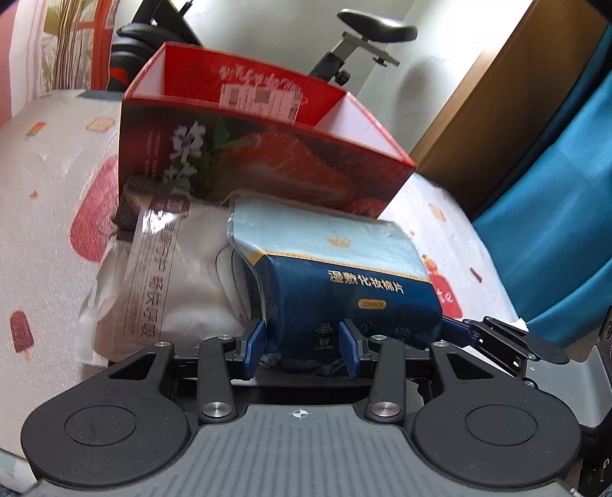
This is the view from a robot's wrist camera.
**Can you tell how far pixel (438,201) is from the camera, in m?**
0.603 m

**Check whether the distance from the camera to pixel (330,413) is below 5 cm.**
No

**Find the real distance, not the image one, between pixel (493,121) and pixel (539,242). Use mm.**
349 mm

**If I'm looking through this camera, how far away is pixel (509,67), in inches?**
17.0 in

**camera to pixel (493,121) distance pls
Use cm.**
55.4 cm

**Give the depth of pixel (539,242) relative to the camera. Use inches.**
16.5 in

